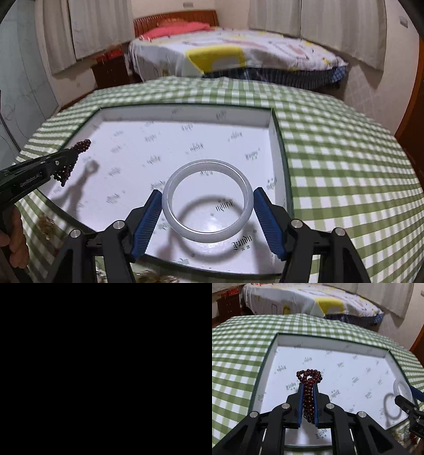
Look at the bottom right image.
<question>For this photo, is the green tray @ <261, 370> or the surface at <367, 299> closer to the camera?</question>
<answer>green tray @ <261, 370></answer>
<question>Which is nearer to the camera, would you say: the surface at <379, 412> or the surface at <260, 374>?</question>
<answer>surface at <260, 374></answer>
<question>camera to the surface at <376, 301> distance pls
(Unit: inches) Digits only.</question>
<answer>43.8</answer>
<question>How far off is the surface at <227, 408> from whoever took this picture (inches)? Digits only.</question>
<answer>4.2</answer>
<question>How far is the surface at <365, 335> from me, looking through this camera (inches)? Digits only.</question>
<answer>13.4</answer>
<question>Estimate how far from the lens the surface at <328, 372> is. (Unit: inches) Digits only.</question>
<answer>7.9</answer>
